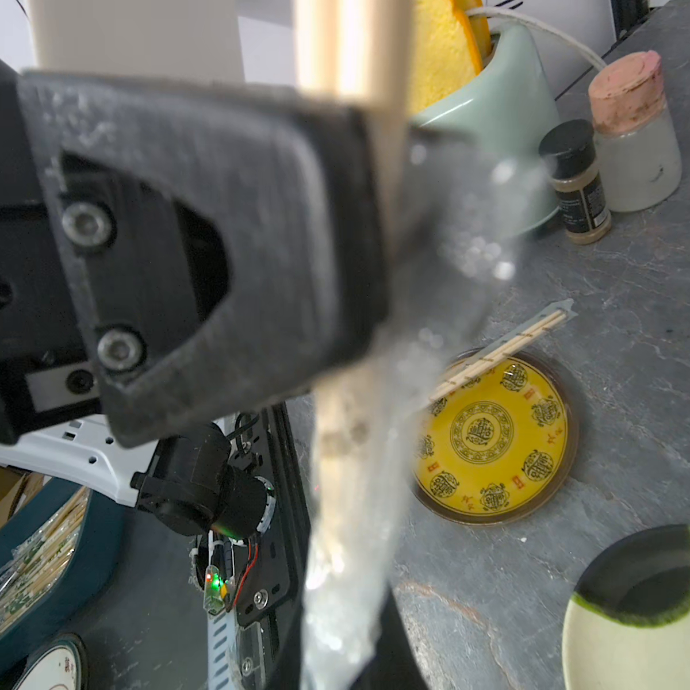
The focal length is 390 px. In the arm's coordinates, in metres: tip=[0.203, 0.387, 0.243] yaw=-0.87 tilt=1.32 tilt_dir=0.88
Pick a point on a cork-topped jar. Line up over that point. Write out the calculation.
Cork-topped jar: at (633, 136)
Where the gripper would land: (563, 683)
Error right in the picture ≈ 0.196 m
Error up in the picture ≈ 0.312 m
Picture right, in the arm's axes = (cos(yaw), sin(yaw)) = (cos(-0.87), sin(-0.87)) = (0.645, -0.764)
Picture up, in the arm's axes = (-sin(yaw), cos(yaw)) = (0.764, 0.645)
Move = error right · picture right + error up · picture up = 0.196 · (0.645, -0.764) + 0.312 · (0.764, 0.645) = (0.365, 0.051) m
New position = tip + move = (0.203, 0.387) + (0.365, 0.051) = (0.568, 0.438) m
Distance to move = √(0.365² + 0.051²) = 0.369 m
Already lined up (within 0.02 m)? 0.369 ≥ 0.02, so no
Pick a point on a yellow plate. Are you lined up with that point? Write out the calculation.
Yellow plate: at (495, 455)
Where the gripper would land: (563, 683)
Error right in the picture ≈ 0.001 m
Error up in the picture ≈ 0.136 m
Picture right, in the arm's axes = (cos(yaw), sin(yaw)) = (cos(-0.87), sin(-0.87)) = (0.645, -0.764)
Picture up, in the arm's axes = (-sin(yaw), cos(yaw)) = (0.764, 0.645)
Move = error right · picture right + error up · picture up = 0.001 · (0.645, -0.764) + 0.136 · (0.764, 0.645) = (0.105, 0.087) m
New position = tip + move = (0.203, 0.387) + (0.105, 0.087) = (0.308, 0.474) m
Distance to move = √(0.105² + 0.087²) = 0.136 m
Lined up (within 0.02 m)? 0.136 ≥ 0.02, so no
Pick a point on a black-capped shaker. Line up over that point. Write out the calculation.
Black-capped shaker: at (578, 179)
Where the gripper would land: (563, 683)
Error right in the picture ≈ 0.147 m
Error up in the picture ≈ 0.296 m
Picture right, in the arm's axes = (cos(yaw), sin(yaw)) = (cos(-0.87), sin(-0.87)) = (0.645, -0.764)
Picture up, in the arm's axes = (-sin(yaw), cos(yaw)) = (0.764, 0.645)
Move = error right · picture right + error up · picture up = 0.147 · (0.645, -0.764) + 0.296 · (0.764, 0.645) = (0.321, 0.079) m
New position = tip + move = (0.203, 0.387) + (0.321, 0.079) = (0.524, 0.466) m
Distance to move = √(0.321² + 0.079²) = 0.331 m
Already lined up (within 0.02 m)? 0.331 ≥ 0.02, so no
